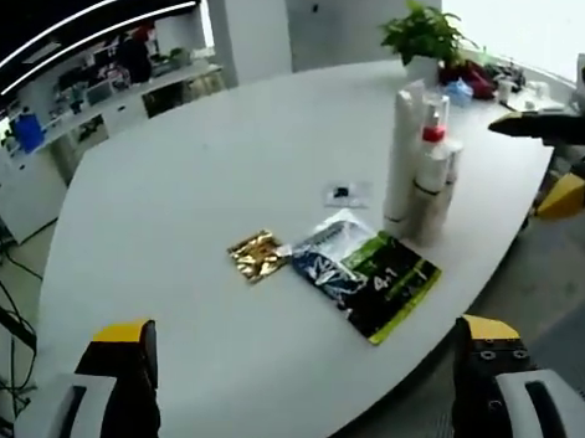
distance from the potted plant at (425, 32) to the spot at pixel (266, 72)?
roughly 222.8 centimeters

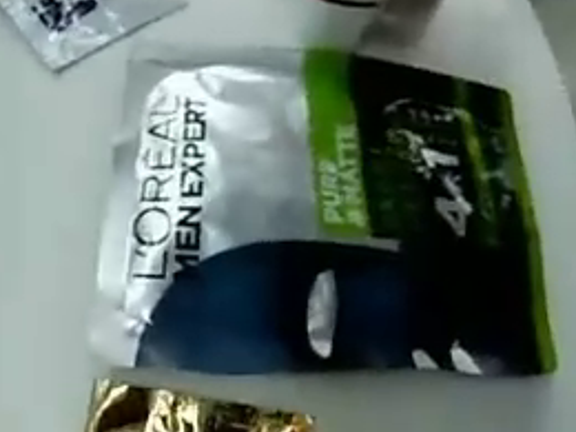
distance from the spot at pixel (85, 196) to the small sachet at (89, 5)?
roughly 9.0 centimeters

